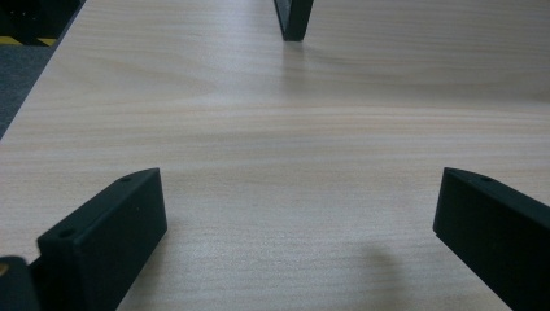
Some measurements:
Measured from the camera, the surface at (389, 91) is 152 millimetres away.
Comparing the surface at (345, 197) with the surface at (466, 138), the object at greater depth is the surface at (466, 138).
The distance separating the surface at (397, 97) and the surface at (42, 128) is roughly 163 millimetres.
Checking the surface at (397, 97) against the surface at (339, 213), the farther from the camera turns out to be the surface at (397, 97).
